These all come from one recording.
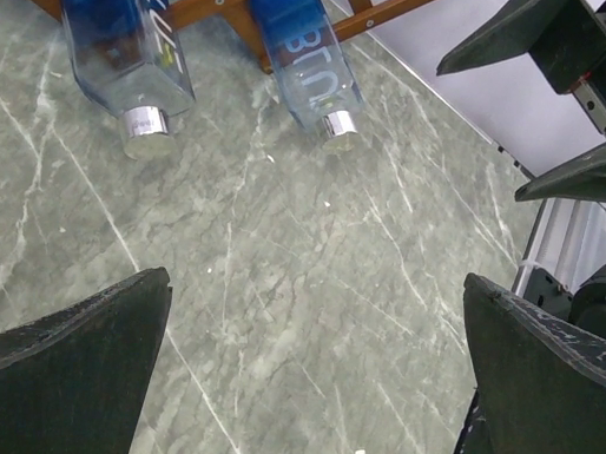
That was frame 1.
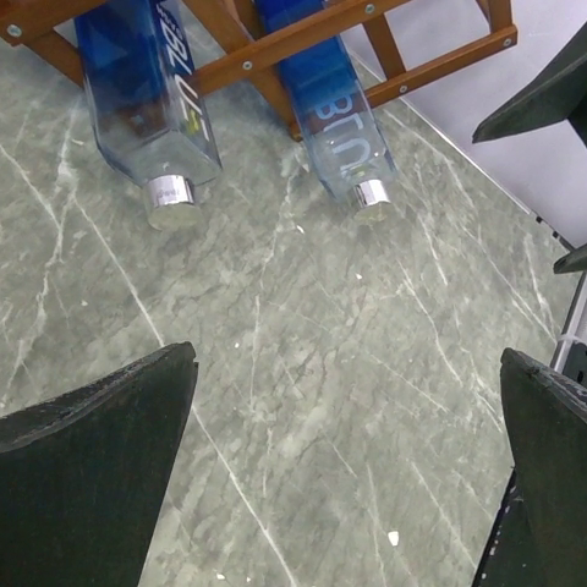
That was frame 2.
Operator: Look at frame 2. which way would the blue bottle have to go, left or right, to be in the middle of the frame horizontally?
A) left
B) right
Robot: B
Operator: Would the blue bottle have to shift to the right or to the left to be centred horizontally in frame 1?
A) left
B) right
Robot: B
